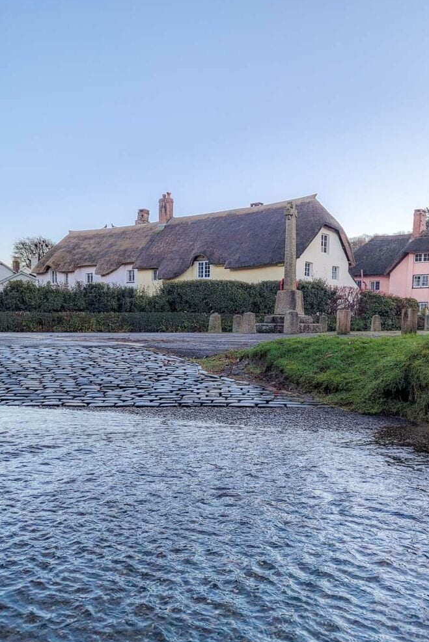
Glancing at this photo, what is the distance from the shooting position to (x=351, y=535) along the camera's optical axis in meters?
2.51

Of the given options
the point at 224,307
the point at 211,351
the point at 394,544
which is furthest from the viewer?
the point at 224,307

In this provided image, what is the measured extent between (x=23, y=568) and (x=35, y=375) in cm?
640

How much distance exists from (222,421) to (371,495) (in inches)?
88.5

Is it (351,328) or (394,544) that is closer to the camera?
(394,544)

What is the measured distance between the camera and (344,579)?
2.12 metres

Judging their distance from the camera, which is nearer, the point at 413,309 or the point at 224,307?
the point at 413,309

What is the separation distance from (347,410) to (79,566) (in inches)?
167

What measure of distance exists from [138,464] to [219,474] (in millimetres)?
590

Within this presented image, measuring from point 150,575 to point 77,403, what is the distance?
4144mm

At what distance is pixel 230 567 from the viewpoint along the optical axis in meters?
2.19

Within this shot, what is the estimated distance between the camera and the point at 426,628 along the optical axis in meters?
1.83

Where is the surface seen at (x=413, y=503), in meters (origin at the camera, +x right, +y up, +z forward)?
(1.14, -1.05, 2.98)

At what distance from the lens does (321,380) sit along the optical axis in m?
6.86

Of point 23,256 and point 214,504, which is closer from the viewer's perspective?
point 214,504

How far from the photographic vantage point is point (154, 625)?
1802 mm

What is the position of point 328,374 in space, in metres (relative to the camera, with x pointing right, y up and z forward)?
(1.52, -0.72, 6.92)

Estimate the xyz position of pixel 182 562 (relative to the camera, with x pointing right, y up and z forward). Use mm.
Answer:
(-138, -1041, 2224)

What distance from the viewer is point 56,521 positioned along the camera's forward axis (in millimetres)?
2604

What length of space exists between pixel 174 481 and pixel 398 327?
2841 centimetres

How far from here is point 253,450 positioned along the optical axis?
4.04m

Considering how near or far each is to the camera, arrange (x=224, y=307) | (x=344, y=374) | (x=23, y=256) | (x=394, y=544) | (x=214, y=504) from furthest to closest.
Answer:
1. (x=23, y=256)
2. (x=224, y=307)
3. (x=344, y=374)
4. (x=214, y=504)
5. (x=394, y=544)

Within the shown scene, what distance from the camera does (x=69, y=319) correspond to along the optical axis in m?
24.4
